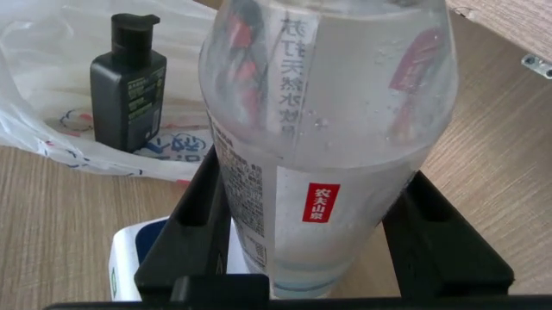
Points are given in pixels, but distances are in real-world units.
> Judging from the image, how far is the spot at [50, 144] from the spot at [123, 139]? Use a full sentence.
Between the spot at [50, 144] and the spot at [123, 139], the distance is 6.0 cm.
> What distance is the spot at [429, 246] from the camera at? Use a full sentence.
Looking through the camera, the spot at [429, 246] is about 7.3 cm away.
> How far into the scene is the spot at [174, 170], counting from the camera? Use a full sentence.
From the lens, the spot at [174, 170] is about 25.9 cm away.
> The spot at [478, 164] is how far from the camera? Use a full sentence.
In camera coordinates, the spot at [478, 164] has a depth of 31.5 cm.
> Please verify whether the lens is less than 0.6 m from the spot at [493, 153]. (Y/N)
Y
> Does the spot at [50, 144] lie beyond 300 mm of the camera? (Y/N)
N
